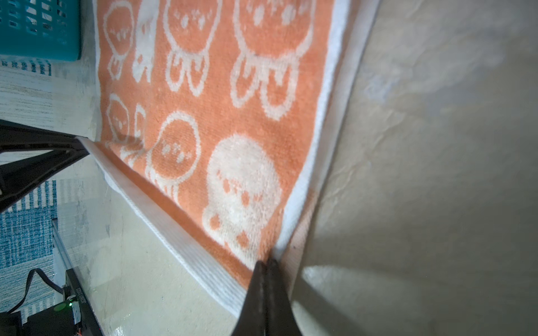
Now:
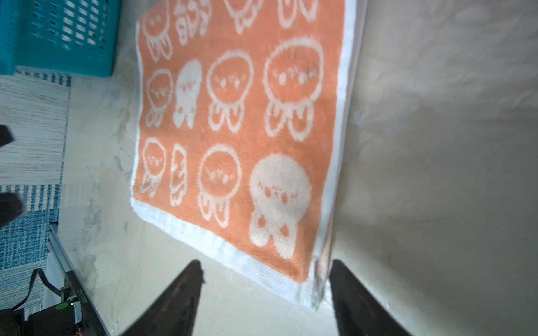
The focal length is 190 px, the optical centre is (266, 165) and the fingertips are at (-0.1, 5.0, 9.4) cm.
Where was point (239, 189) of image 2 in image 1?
[194, 174]
